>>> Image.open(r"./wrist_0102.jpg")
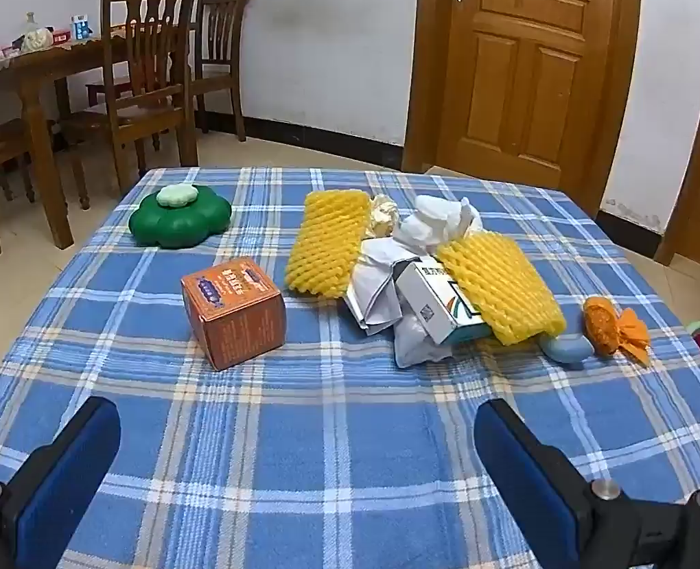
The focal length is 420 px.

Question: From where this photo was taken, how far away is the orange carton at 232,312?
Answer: 8.9 inches

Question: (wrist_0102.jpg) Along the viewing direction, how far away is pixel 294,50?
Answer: 77.3 inches

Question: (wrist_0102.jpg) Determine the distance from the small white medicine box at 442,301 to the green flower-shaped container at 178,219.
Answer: 9.2 inches

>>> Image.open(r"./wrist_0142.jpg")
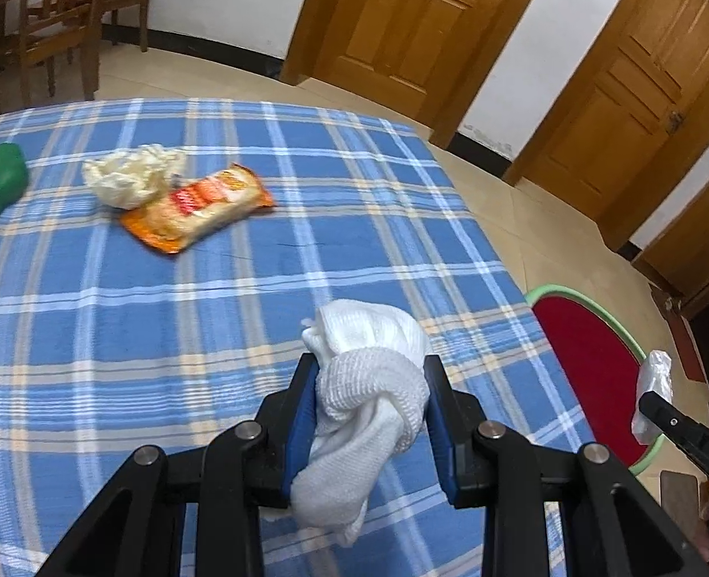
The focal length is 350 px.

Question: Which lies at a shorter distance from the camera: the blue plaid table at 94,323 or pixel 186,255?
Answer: the blue plaid table at 94,323

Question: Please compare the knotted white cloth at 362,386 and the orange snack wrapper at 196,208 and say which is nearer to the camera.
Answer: the knotted white cloth

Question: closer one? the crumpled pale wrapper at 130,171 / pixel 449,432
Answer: pixel 449,432

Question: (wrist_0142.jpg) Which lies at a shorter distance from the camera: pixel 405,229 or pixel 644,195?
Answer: pixel 405,229

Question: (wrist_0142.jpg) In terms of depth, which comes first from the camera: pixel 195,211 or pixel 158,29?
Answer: pixel 195,211

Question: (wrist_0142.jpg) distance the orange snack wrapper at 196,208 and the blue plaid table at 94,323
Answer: 3.9 inches

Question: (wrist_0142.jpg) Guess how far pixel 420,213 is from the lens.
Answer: 12.5 inches

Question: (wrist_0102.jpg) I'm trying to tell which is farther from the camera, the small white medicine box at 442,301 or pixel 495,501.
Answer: the small white medicine box at 442,301

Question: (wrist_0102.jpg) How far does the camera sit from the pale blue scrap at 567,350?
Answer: 10.2 inches

